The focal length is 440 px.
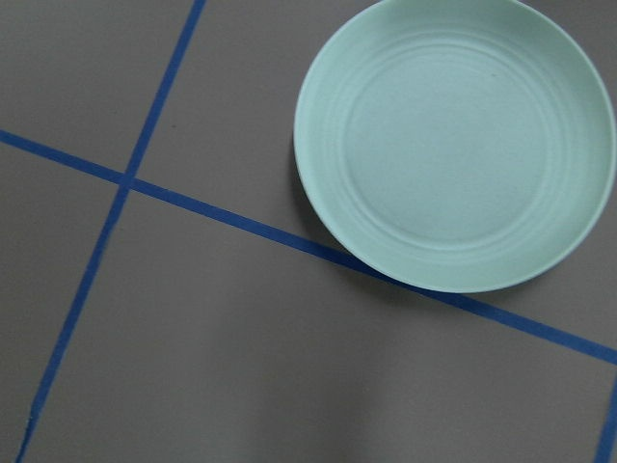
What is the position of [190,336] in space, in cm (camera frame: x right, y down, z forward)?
(-9.5, 8.5, 35.7)

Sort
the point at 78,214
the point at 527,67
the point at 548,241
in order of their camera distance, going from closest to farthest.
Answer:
the point at 548,241 < the point at 527,67 < the point at 78,214

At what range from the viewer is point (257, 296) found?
14.05 inches

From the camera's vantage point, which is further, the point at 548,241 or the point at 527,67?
the point at 527,67

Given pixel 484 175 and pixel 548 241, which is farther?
pixel 484 175

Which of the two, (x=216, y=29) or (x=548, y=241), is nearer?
(x=548, y=241)

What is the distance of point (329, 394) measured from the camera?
0.34 metres

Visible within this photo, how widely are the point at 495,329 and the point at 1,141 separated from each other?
44.1 centimetres

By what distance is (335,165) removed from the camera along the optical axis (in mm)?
350

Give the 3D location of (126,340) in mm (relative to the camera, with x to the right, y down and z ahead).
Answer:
(-147, 90, 360)

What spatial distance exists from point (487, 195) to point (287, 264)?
0.542ft

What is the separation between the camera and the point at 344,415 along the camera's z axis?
0.34m

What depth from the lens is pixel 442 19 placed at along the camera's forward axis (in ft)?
1.16

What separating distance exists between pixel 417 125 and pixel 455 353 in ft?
0.59

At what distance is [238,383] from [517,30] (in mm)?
351

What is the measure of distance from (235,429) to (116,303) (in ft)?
0.46

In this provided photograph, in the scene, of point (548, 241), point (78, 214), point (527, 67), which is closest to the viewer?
point (548, 241)

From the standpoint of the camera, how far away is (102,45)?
1.282 ft

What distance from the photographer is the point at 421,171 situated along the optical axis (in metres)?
0.35

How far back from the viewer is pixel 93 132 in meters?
0.38

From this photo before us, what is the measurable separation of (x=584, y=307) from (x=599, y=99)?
0.15 metres

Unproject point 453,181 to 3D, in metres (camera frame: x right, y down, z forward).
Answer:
(0.113, -0.038, 0.348)

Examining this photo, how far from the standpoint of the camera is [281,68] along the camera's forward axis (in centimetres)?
37.6
